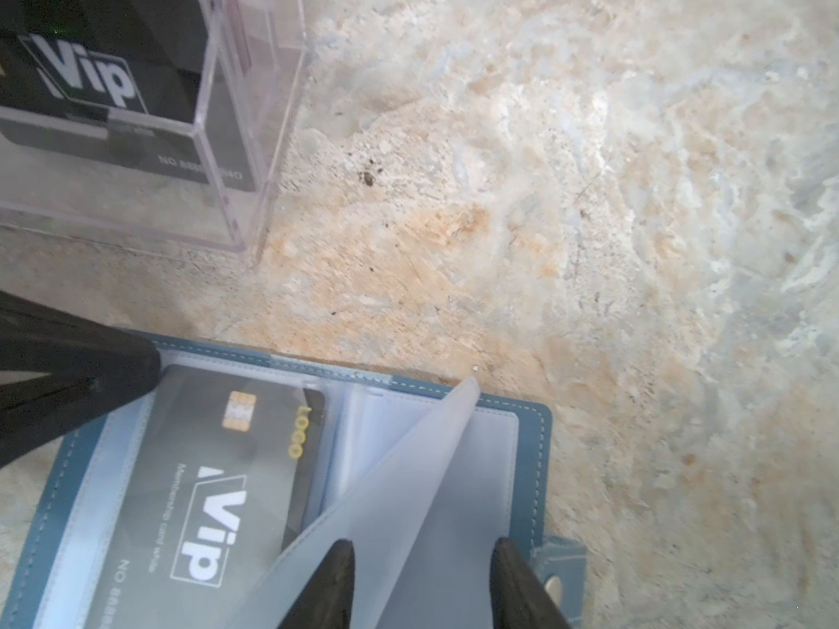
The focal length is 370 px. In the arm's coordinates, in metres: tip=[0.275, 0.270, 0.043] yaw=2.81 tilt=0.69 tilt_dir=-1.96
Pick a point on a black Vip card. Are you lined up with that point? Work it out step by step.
Black Vip card: at (212, 512)
Going straight down, the gripper lands at: (409, 541)
Offset right in the picture ≈ -0.060 m
Offset up in the picture ≈ 0.009 m
Picture right, in the arm's axes = (cos(yaw), sin(yaw)) = (cos(2.81), sin(2.81)) = (-0.946, 0.326)
Picture up, in the arm's axes = (-sin(yaw), cos(yaw)) = (-0.326, -0.946)
Move = offset right × picture right + offset up × picture up = -0.060 × (-0.946, 0.326) + 0.009 × (-0.326, -0.946) = (0.054, -0.028) m
New position = tip + move = (0.275, 0.270) + (0.054, -0.028) = (0.329, 0.242) m
Length of the move = √(0.054² + (-0.028)²) = 0.061 m
Lined up (within 0.02 m)? 0.061 ≥ 0.02, so no
